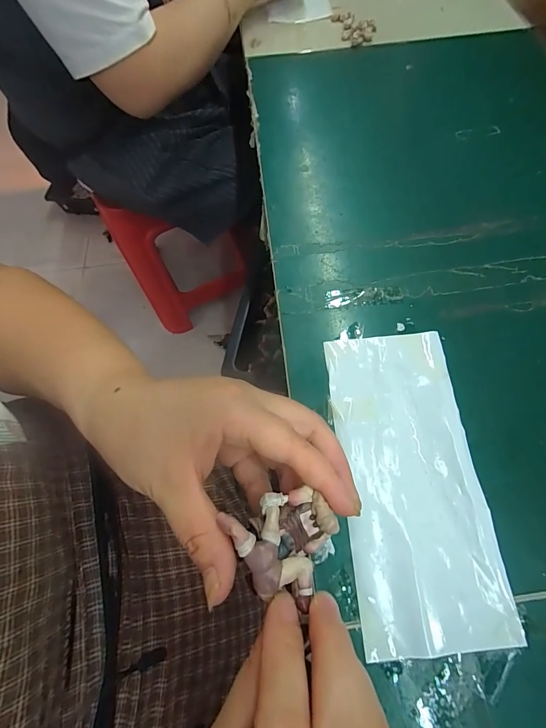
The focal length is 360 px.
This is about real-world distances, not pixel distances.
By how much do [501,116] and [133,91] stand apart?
441 mm

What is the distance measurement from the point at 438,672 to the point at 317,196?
396mm

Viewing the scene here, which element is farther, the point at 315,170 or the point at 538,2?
the point at 538,2

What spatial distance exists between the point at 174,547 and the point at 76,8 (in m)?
0.529

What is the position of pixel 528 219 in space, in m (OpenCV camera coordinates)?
(0.259, -0.147, 0.334)

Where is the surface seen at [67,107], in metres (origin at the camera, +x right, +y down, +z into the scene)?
(-0.290, -0.368, 0.498)

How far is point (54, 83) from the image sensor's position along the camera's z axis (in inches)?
18.22

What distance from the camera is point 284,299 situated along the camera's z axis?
32.6 cm

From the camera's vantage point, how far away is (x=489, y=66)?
0.420m

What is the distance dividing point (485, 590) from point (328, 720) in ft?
0.562

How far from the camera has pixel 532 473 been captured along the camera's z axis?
0.259m

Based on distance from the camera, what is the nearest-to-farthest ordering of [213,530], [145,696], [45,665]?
[213,530], [45,665], [145,696]

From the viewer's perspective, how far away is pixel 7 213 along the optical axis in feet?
4.474

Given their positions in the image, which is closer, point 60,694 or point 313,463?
point 313,463

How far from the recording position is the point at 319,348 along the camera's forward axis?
306 mm

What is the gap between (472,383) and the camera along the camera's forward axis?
0.927ft

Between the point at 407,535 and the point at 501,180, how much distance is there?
363 millimetres

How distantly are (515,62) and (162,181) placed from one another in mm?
551

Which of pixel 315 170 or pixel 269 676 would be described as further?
pixel 315 170

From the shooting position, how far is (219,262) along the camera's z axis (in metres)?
1.265

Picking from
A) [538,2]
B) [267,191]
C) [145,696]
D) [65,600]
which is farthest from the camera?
[538,2]

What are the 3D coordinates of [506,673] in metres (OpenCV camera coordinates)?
(0.142, 0.185, 0.222)

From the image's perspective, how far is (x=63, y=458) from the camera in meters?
0.307
